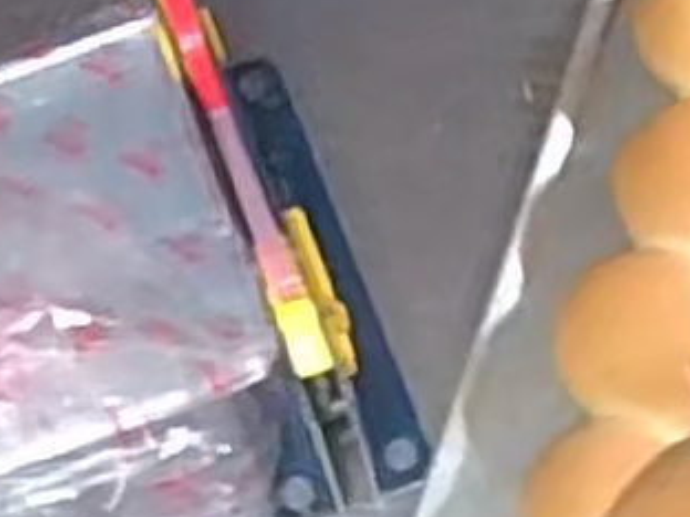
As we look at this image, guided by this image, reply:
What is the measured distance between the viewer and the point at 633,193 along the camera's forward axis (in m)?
0.738

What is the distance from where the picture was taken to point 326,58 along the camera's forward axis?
803 millimetres

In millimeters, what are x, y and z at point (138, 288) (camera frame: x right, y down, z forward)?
(-89, 13, 746)

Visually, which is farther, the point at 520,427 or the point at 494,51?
the point at 494,51

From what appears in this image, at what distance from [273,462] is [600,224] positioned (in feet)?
0.566

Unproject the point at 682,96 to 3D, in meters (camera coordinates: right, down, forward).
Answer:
(0.149, -0.072, 0.756)

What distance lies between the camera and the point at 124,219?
30.29 inches

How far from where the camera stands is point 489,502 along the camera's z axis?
0.706 m

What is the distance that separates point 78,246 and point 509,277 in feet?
0.620

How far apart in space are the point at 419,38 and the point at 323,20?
0.150ft

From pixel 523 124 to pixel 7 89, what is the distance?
0.239m

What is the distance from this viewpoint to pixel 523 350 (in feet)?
2.379

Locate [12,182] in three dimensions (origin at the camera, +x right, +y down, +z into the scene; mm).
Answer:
(-149, -34, 774)

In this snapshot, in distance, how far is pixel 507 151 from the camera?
0.773 meters

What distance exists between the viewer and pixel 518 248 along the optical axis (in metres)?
0.747

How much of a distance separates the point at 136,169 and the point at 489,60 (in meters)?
0.171

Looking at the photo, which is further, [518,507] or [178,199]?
[178,199]

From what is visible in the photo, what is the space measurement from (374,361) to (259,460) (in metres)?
0.065

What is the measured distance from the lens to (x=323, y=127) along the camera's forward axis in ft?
2.588

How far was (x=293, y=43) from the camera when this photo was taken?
80.4 centimetres
